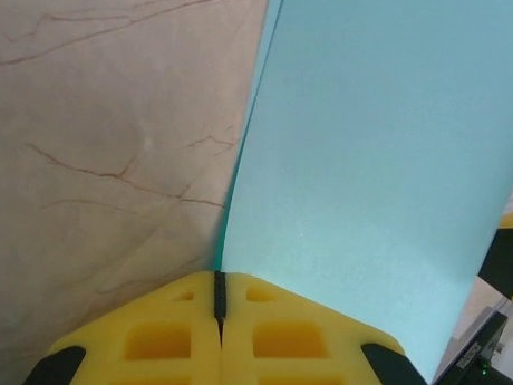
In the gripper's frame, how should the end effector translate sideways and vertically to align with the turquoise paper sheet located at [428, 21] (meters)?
right by 0.05 meters, then up by 0.05 meters
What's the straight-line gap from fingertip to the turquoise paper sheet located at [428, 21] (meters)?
0.08 meters
